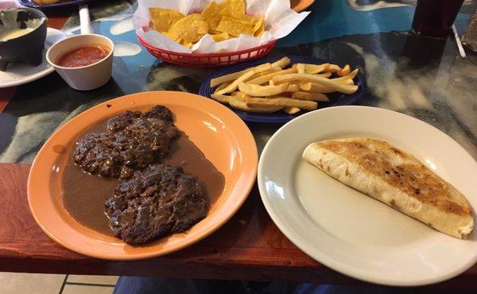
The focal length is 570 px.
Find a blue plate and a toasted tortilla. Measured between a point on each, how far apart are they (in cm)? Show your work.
Blue plate: pixel (281, 114), depth ≈ 79.5 cm
Toasted tortilla: pixel (395, 181), depth ≈ 65.5 cm
Offset across the image ≈ 14.7 cm
Depth offset = 79.5 - 65.5 = 14.0 cm
Total distance = sqrt(offset across the image^2 + depth offset^2) = sqrt(14.7^2 + 14.0^2) = 20.3 cm
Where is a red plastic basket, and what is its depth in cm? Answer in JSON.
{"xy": [207, 56], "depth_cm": 87.7}
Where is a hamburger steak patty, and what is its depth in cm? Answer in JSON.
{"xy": [127, 143], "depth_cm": 74.1}
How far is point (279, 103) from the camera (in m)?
0.778
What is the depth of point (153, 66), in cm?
93.7
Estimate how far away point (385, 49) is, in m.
0.940
